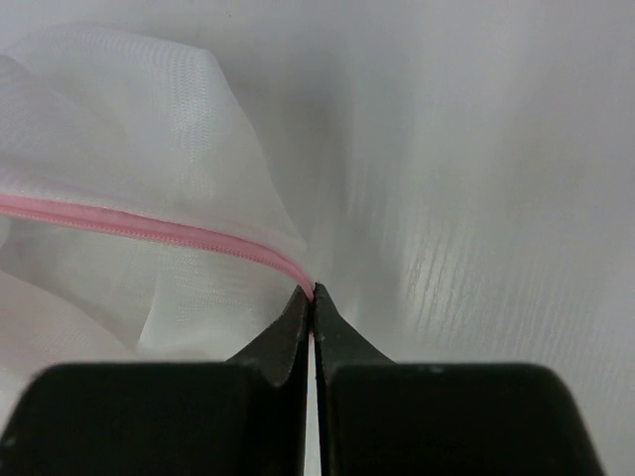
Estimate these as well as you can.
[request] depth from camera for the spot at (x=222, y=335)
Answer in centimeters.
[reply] In camera coordinates, the spot at (x=222, y=335) has a depth of 16.4 cm.
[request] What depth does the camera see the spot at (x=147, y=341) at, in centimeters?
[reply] The spot at (x=147, y=341) appears at a camera distance of 17.7 cm.
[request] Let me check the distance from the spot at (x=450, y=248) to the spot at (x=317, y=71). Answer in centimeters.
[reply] A string stretched from the spot at (x=450, y=248) to the spot at (x=317, y=71) would measure 9.9 cm.
